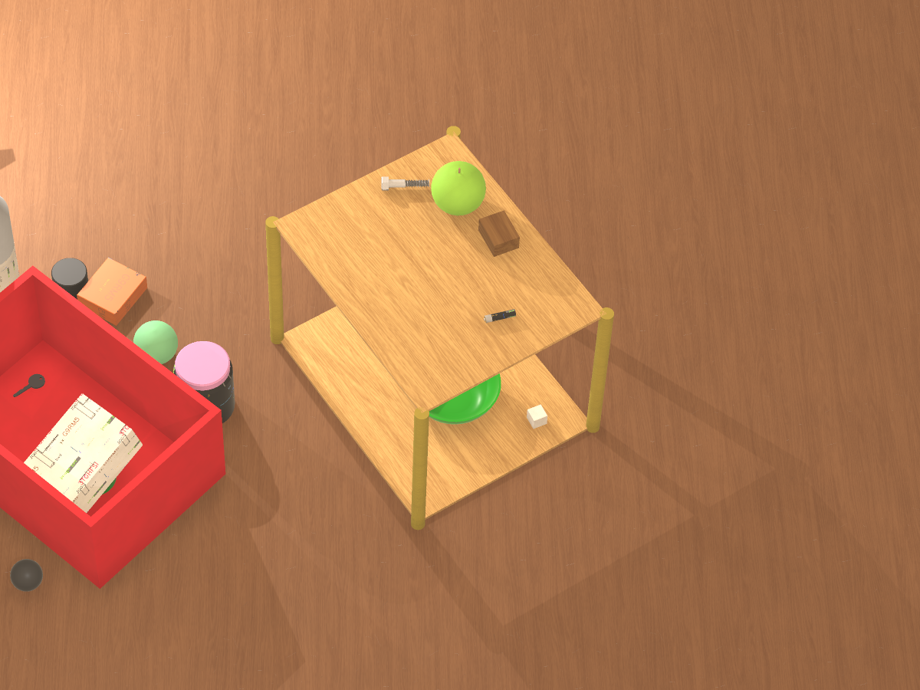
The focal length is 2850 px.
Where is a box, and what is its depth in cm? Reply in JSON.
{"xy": [84, 452], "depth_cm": 409.2}
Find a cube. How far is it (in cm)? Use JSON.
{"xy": [537, 416], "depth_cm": 422.7}
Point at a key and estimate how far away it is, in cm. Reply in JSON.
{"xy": [32, 383], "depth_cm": 426.1}
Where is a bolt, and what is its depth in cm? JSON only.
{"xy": [402, 183], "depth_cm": 411.6}
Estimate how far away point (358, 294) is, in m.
4.02
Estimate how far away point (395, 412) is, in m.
4.25
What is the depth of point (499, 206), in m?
4.12
